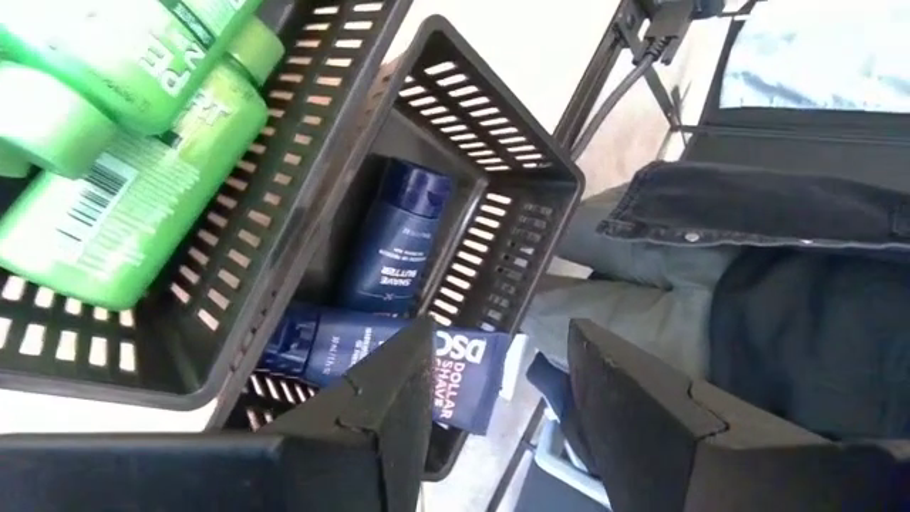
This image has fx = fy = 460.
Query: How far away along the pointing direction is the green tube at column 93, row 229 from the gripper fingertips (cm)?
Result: 2.8
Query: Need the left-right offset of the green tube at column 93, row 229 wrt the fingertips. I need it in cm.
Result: left by 11.4
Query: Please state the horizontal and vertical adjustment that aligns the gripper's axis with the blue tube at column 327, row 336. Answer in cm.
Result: left by 6.6 and down by 4.2
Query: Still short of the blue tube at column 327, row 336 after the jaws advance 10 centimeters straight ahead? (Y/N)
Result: N
